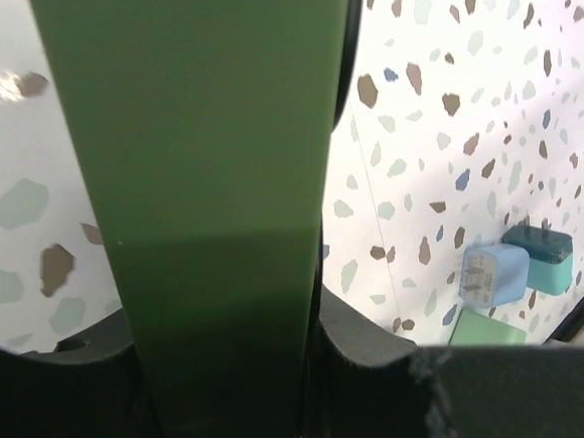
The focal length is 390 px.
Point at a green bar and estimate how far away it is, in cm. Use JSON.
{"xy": [195, 64], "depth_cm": 4.6}
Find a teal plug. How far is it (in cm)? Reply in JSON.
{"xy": [549, 247], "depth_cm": 29.1}
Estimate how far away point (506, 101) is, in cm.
29.4
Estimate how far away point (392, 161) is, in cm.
23.8
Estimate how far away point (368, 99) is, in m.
0.221
